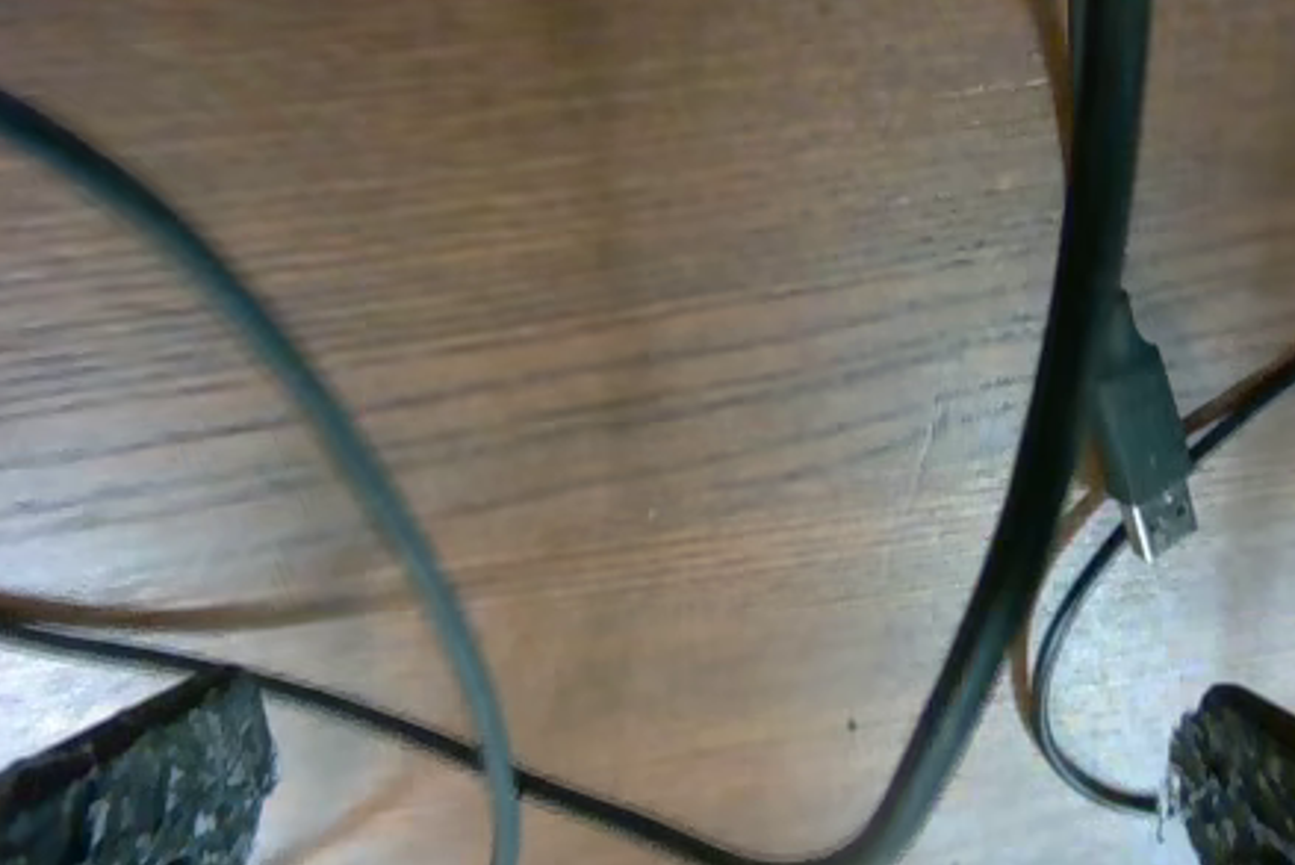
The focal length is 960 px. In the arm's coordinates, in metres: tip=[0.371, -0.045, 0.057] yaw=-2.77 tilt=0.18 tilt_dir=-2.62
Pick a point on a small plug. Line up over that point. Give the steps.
Small plug: at (1134, 400)
Spot straight below the gripper: (667, 425)
Offset right in the image ≈ 0.082 m
Offset up in the image ≈ 0.000 m
Image right, in the arm's axes = (cos(yaw), sin(yaw)) = (cos(-2.77), sin(-2.77)) = (-0.932, -0.363)
Image up, in the arm's axes = (-sin(yaw), cos(yaw)) = (0.363, -0.932)
Move = offset right × image right + offset up × image up = 0.082 × (-0.932, -0.363) + 0.000 × (0.363, -0.932) = (-0.076, -0.030) m
Goal = tip + move = (0.371, -0.045) + (-0.076, -0.030) = (0.295, -0.075) m
Length of the move = √((-0.076)² + (-0.030)²) = 0.082 m
Lined up already (within 0.02 m)? 0.082 ≥ 0.02, so no
